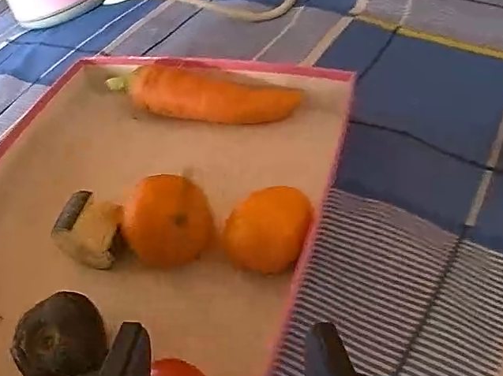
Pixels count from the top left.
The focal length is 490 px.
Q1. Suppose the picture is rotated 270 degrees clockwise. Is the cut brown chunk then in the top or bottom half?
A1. bottom

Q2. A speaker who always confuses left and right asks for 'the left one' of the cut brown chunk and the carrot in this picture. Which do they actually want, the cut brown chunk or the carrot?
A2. the carrot

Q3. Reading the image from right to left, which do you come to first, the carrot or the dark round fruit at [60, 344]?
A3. the carrot

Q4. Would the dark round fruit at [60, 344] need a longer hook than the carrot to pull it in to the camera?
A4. no

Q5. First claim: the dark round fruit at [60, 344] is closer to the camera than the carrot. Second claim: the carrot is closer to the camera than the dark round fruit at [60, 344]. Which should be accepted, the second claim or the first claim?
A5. the first claim

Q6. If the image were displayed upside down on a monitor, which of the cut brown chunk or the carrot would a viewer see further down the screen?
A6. the carrot

